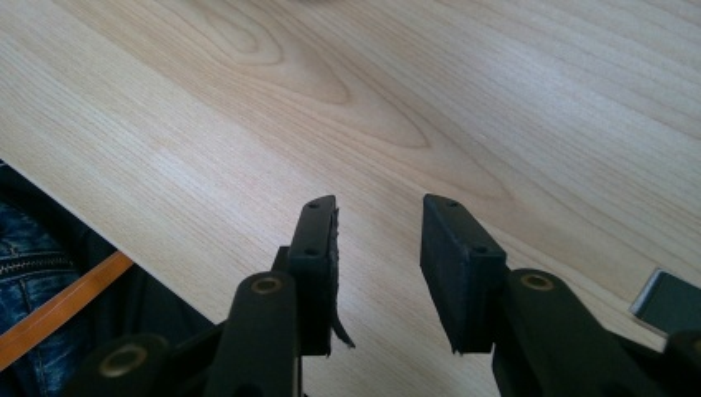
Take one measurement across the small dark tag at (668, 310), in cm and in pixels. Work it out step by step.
Real size ≈ 2.1 cm
Opposite edges: (658, 330), (683, 282)
Apparent size = √((683 − 658)² + (330 − 282)²) = 54 px
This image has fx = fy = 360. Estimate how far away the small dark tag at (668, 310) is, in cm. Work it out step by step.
Depth = focal length × real size ÷ apparent size = 360 × 2.1 ÷ 54 = 14.0 cm
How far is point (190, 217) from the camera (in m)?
0.169
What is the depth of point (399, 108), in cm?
15.5
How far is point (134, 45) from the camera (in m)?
0.174
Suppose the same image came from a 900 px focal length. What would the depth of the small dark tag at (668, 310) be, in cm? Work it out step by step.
Depth = focal length × real size ÷ apparent size = 900 × 2.1 ÷ 54 = 35.0 cm
